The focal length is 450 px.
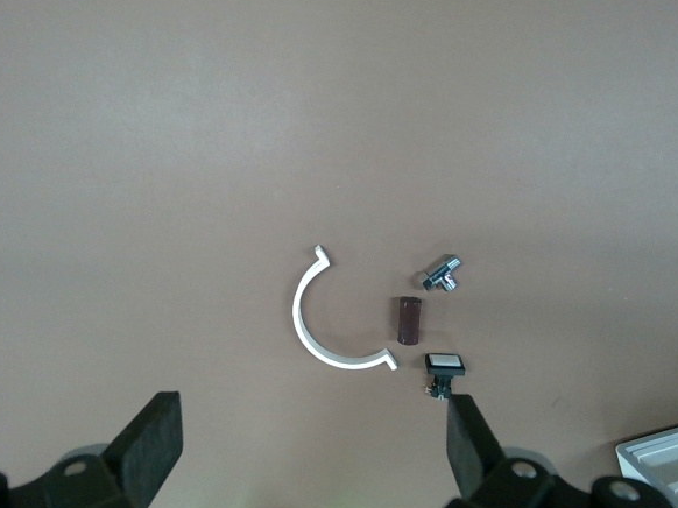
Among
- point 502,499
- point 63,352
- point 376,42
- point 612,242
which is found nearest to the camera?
point 502,499

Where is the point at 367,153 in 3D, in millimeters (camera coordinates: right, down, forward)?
(38, -132, 591)

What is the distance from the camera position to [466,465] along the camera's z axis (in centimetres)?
12.8

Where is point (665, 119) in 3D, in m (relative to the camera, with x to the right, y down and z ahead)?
(0.424, -0.175, 0.574)

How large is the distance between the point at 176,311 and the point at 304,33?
41.1 centimetres

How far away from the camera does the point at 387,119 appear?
582mm

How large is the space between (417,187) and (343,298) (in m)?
0.18

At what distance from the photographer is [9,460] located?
2.253 ft

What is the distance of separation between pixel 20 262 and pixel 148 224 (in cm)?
19.3

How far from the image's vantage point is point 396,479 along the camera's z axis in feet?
2.23

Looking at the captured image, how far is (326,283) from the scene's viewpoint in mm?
624

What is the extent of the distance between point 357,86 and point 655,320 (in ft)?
1.72

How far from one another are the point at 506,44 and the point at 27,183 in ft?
2.15

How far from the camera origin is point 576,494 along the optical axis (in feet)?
0.34

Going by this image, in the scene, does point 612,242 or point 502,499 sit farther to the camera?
point 612,242

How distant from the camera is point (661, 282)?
2.015 feet

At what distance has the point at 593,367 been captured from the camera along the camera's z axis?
25.16 inches

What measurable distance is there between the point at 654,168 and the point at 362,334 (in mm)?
448

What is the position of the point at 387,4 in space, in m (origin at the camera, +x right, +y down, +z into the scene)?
(0.060, -0.312, 0.556)

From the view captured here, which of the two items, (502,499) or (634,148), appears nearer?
(502,499)

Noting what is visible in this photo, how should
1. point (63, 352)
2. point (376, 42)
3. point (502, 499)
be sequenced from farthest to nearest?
point (63, 352), point (376, 42), point (502, 499)

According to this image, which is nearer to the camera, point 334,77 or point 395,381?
point 334,77

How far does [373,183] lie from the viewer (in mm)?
598
